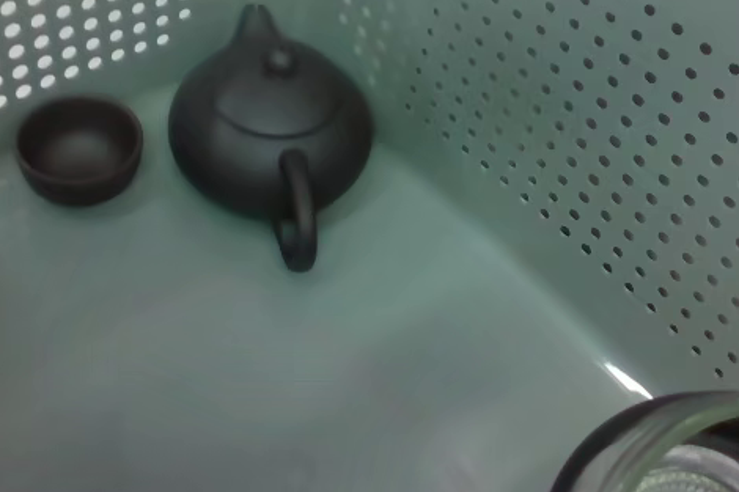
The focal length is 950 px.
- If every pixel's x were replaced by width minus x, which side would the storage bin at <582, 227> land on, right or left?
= left
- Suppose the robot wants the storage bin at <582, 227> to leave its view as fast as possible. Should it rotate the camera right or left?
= left
